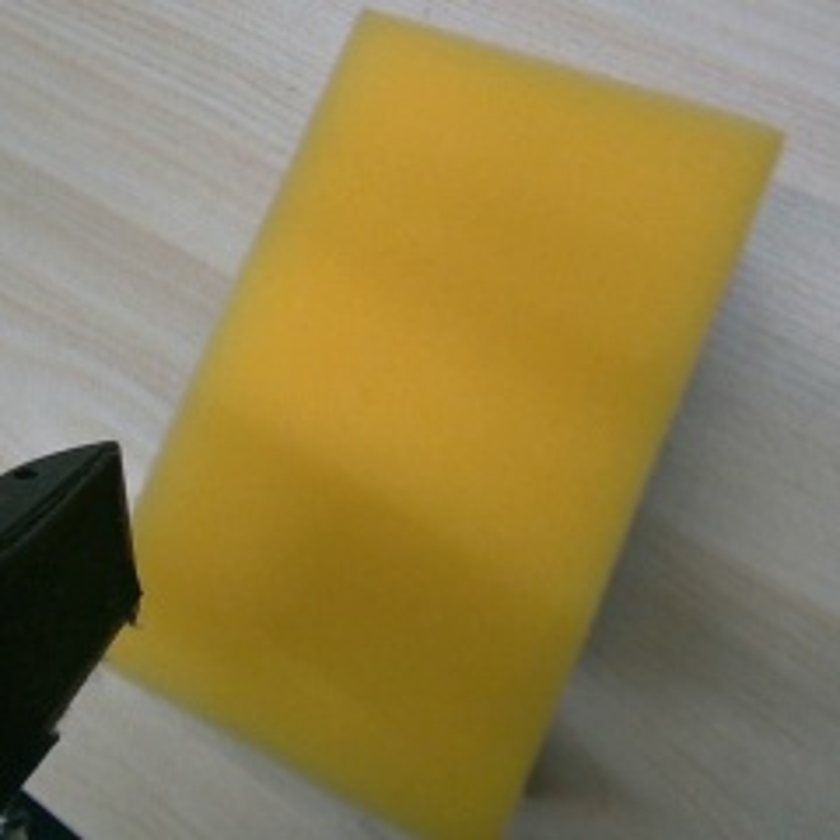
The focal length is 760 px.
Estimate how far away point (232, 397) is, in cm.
11.9
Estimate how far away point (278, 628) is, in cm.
11.2
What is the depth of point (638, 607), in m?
0.134
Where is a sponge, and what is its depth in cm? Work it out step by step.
Position in the image: (453, 397)
Edges: (284, 758), (568, 73)
Size in the image = sqrt((568 - 284)^2 + (758 - 73)^2) = 742 px
Physical size ≈ 10.9 cm
Depth = focal length * physical size / size in the image = 760 * 10.9 / 742 = 11.2 cm
